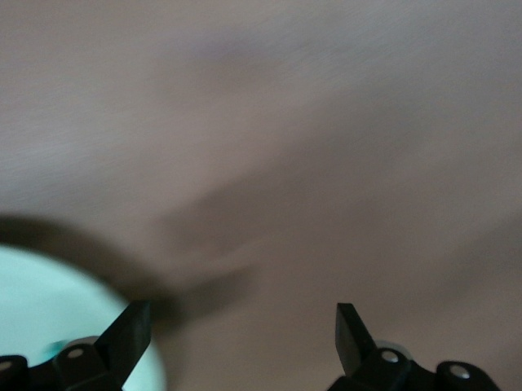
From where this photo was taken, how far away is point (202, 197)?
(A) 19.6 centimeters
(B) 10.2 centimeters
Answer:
A
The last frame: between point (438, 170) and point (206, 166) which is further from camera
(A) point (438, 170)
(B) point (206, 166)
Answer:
A
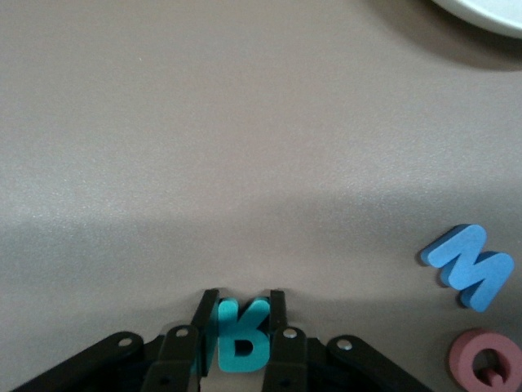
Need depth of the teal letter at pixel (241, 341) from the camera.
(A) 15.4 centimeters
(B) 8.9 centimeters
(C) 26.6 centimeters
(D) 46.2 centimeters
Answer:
A
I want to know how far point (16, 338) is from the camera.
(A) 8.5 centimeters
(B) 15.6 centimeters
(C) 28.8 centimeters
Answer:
B
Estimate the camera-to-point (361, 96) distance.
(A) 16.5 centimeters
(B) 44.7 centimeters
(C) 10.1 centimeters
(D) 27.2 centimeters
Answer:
A
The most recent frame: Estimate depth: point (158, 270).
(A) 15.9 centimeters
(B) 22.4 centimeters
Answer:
A
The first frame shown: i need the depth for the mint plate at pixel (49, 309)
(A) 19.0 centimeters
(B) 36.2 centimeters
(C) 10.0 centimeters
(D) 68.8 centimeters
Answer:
A
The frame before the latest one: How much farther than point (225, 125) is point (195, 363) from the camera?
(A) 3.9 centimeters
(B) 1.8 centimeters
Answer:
A
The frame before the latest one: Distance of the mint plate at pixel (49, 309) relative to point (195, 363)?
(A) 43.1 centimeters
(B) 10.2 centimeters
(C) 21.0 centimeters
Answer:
B
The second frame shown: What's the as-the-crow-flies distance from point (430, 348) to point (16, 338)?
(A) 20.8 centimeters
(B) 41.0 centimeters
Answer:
A
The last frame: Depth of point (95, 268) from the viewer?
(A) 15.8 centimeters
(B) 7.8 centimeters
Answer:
A
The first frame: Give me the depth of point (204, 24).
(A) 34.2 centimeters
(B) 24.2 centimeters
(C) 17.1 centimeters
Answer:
C
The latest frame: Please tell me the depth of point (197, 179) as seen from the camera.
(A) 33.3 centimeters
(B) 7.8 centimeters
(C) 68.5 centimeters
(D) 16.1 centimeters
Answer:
D
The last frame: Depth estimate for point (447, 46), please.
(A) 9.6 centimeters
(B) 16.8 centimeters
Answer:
B
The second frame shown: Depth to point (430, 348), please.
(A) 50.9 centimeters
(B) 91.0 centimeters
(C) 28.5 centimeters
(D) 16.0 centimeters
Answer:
D
